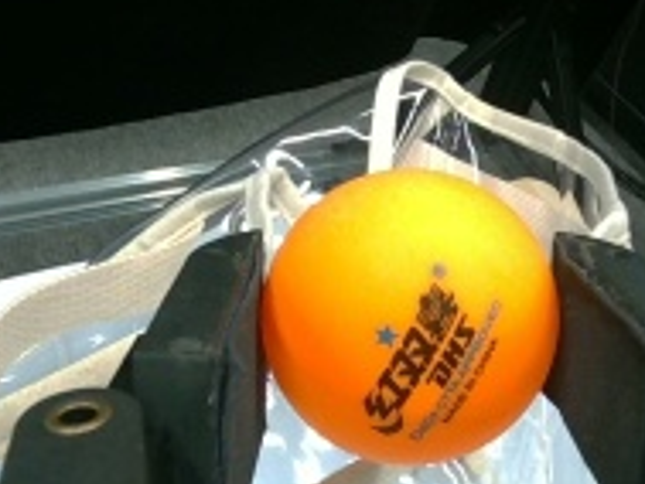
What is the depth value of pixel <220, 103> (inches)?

57.6 in

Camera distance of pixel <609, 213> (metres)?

0.235 m

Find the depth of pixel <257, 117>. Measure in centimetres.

148.4 cm

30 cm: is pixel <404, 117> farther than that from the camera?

Yes

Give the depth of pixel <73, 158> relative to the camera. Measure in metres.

1.312 m

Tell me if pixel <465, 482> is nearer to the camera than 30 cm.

No

